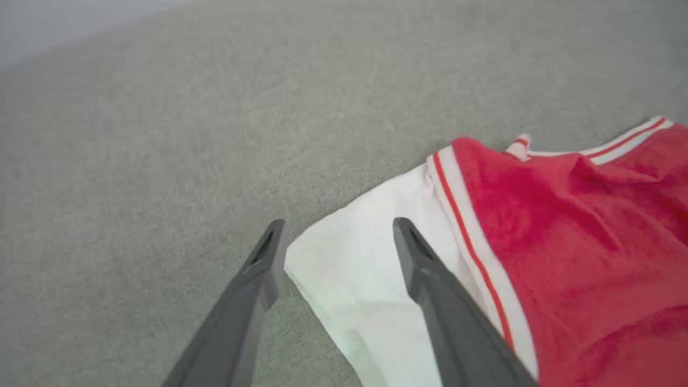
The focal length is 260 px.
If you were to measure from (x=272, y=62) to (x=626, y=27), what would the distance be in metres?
0.362

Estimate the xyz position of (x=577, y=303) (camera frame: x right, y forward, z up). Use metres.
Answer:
(0.140, 0.152, -0.070)

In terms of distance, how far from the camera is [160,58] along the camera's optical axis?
21.5 cm

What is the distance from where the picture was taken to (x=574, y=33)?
0.241 m

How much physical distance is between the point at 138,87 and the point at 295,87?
12.6cm

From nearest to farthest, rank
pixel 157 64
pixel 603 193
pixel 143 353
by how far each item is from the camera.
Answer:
pixel 143 353, pixel 603 193, pixel 157 64

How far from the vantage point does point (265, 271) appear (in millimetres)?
77

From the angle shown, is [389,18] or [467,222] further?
[389,18]

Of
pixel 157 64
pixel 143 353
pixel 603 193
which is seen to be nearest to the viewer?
pixel 143 353

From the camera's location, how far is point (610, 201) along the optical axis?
6.75 inches

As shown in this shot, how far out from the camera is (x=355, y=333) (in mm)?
156

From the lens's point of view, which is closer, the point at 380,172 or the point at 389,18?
the point at 380,172

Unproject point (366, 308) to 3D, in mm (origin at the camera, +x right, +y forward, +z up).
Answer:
(14, 159, -74)

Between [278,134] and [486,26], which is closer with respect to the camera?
[278,134]

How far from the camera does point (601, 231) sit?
0.526 feet

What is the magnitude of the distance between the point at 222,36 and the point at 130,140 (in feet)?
0.374

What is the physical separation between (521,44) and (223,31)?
264 millimetres

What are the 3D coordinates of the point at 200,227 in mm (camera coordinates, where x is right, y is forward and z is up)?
(-92, 169, -26)

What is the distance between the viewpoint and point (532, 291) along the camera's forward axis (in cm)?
15.4

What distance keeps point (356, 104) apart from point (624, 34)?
0.295m

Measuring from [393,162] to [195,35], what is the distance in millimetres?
204

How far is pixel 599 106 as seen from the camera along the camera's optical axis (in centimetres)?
21.2

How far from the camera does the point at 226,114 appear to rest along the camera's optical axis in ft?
0.643
